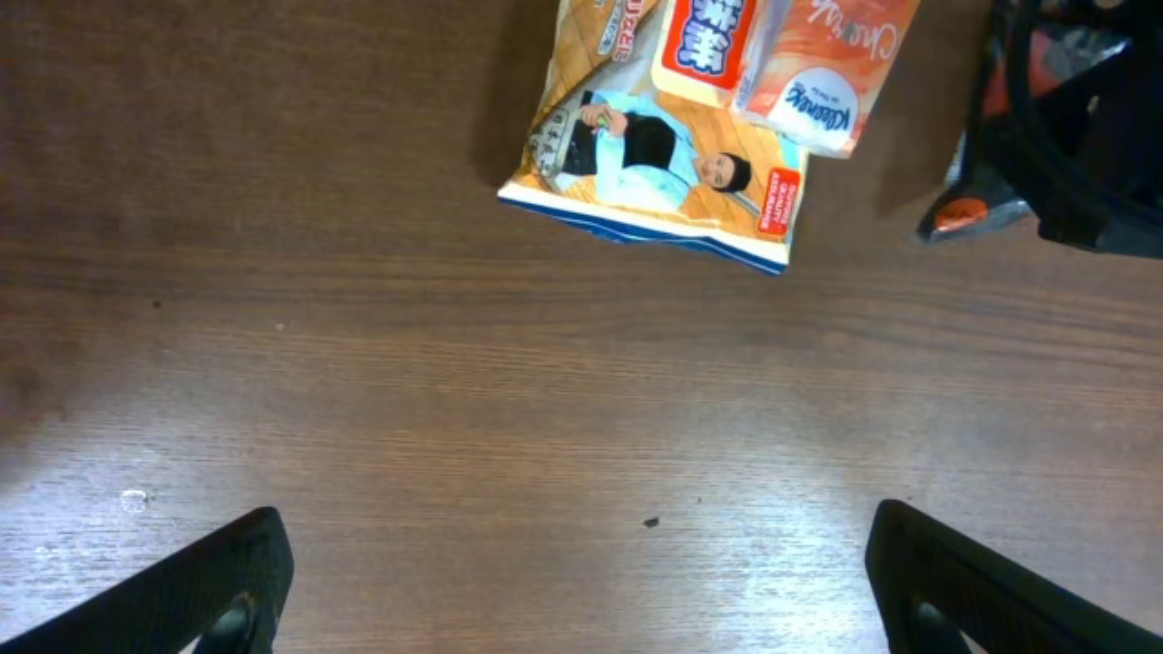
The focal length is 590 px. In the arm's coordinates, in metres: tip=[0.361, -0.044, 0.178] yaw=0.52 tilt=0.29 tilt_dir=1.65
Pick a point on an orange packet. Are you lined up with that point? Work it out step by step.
Orange packet: pixel (820, 73)
Where the gripper would land: (530, 322)
Gap right in the picture ≈ 0.110 m
Gap up in the picture ≈ 0.105 m
Picture right, in the arm's axes = (cos(yaw), sin(yaw)) = (cos(0.52), sin(0.52)) = (0.868, 0.497)
Picture up, in the arm's axes = (-sin(yaw), cos(yaw)) = (-0.497, 0.868)
Move = gap right × picture right + gap up × picture up = 0.110 × (0.868, 0.497) + 0.105 × (-0.497, 0.868) = (0.043, 0.146) m
Target = tip + move = (0.361, -0.044) + (0.043, 0.146) = (0.404, 0.102) m
Length of the move = √(0.043² + 0.146²) = 0.152 m
Lined up (within 0.02 m)? 0.152 ≥ 0.02, so no
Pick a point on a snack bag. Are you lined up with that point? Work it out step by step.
Snack bag: pixel (673, 164)
Where the gripper would land: (530, 322)
Gap right in the picture ≈ 0.054 m
Gap up in the picture ≈ 0.070 m
Picture right, in the arm's axes = (cos(yaw), sin(yaw)) = (cos(0.52), sin(0.52)) = (0.868, 0.497)
Picture up, in the arm's axes = (-sin(yaw), cos(yaw)) = (-0.497, 0.868)
Move = gap right × picture right + gap up × picture up = 0.054 × (0.868, 0.497) + 0.070 × (-0.497, 0.868) = (0.012, 0.088) m
Target = tip + move = (0.361, -0.044) + (0.012, 0.088) = (0.373, 0.044) m
Length of the move = √(0.012² + 0.088²) = 0.089 m
Lined up (within 0.02 m)? 0.089 ≥ 0.02, so no
